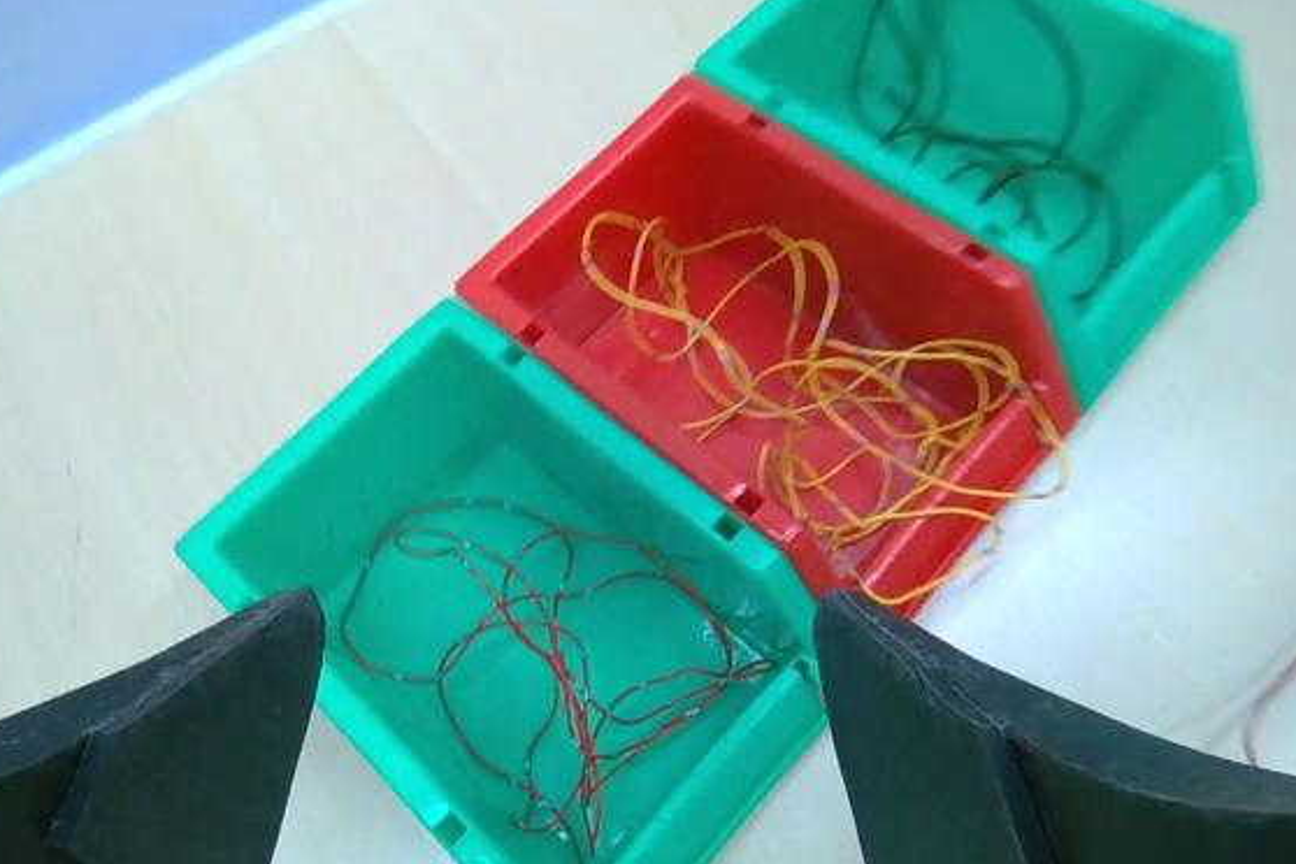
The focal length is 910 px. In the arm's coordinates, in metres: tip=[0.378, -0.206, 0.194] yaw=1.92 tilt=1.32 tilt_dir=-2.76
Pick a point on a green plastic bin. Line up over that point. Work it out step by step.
Green plastic bin: at (454, 414)
Where the gripper would land: (649, 768)
Offset right in the picture ≈ -0.065 m
Offset up in the picture ≈ 0.119 m
Picture right, in the arm's axes = (cos(yaw), sin(yaw)) = (cos(1.92), sin(1.92)) = (-0.342, 0.940)
Picture up, in the arm's axes = (-sin(yaw), cos(yaw)) = (-0.940, -0.342)
Move = offset right × picture right + offset up × picture up = -0.065 × (-0.342, 0.940) + 0.119 × (-0.940, -0.342) = (-0.090, -0.102) m
Target = tip + move = (0.378, -0.206) + (-0.090, -0.102) = (0.288, -0.308) m
Length of the move = √((-0.090)² + (-0.102)²) = 0.136 m
Lined up before the move (within 0.02 m)? 0.136 ≥ 0.02, so no
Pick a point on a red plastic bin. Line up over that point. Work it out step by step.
Red plastic bin: at (702, 163)
Where the gripper would land: (649, 768)
Offset right in the picture ≈ 0.030 m
Offset up in the picture ≈ 0.208 m
Picture right, in the arm's axes = (cos(yaw), sin(yaw)) = (cos(1.92), sin(1.92)) = (-0.342, 0.940)
Picture up, in the arm's axes = (-sin(yaw), cos(yaw)) = (-0.940, -0.342)
Move = offset right × picture right + offset up × picture up = 0.030 × (-0.342, 0.940) + 0.208 × (-0.940, -0.342) = (-0.206, -0.043) m
Target = tip + move = (0.378, -0.206) + (-0.206, -0.043) = (0.172, -0.249) m
Length of the move = √((-0.206)² + (-0.043)²) = 0.210 m
Lined up before the move (within 0.02 m)? 0.210 ≥ 0.02, so no
